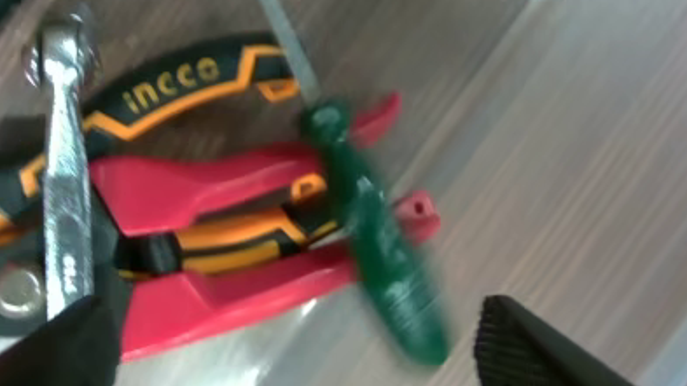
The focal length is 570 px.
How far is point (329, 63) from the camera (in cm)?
18.0
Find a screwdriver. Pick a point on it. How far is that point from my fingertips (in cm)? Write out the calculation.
Where the fingertips would meet: at (295, 323), depth ≈ 9.5 cm
Screwdriver: at (395, 280), depth ≈ 13.6 cm
Ahead = object depth − fingertip depth = 13.6 − 9.5 = 4.1 cm
Right of the fingertips ≈ 2.4 cm
Down from the fingertips ≈ 0.4 cm
Total distance = √(ahead² + right² + down²) = √(4.1² + 2.4² + 0.4²) = 4.8 cm
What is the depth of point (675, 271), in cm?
25.0
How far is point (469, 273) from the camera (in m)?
0.216
